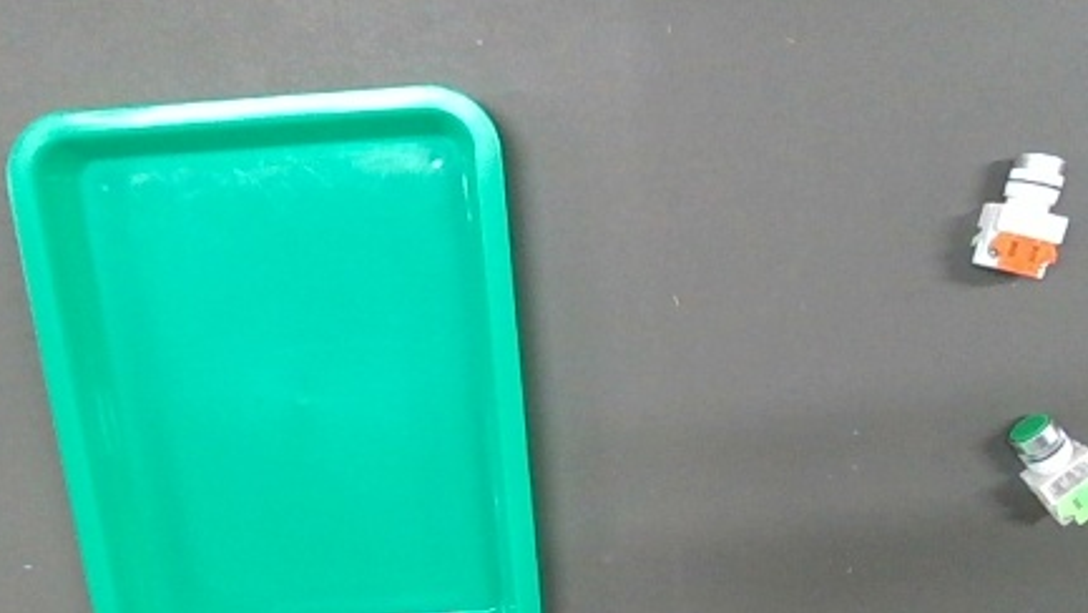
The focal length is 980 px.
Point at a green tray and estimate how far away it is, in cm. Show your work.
Pixel: (270, 277)
Opposite edges: (53, 409), (519, 369)
Apparent span = √((519 - 53)² + (409 - 369)²) = 468 px
Real span ≈ 26.4 cm
Distance from the camera = focal length · real span / apparent span = 980 · 26.4 / 468 = 55.3 cm
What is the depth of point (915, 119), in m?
0.533
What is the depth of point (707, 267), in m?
0.553
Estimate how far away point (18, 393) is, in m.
0.570
